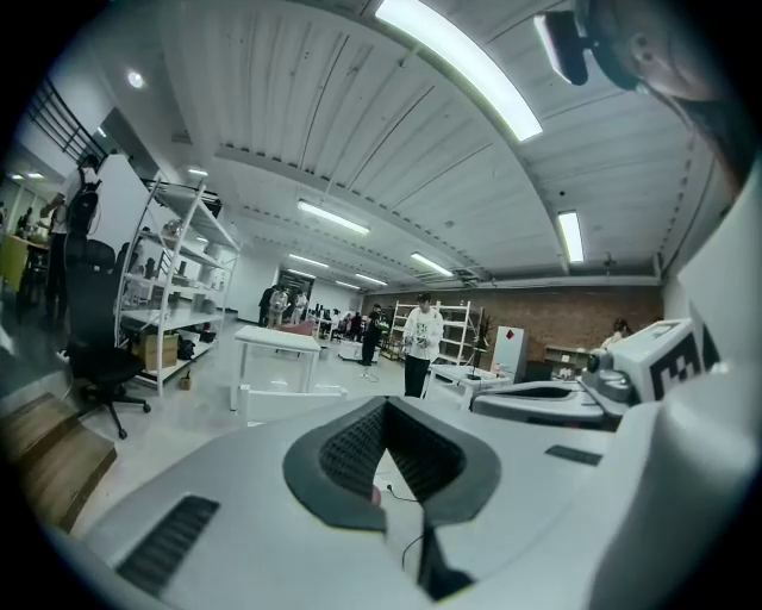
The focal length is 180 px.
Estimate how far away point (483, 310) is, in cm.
421.0
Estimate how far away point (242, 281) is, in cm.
468.1
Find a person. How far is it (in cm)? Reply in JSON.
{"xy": [420, 347], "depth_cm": 225.4}
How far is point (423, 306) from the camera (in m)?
2.407
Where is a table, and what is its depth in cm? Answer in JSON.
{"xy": [275, 338], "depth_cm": 161.1}
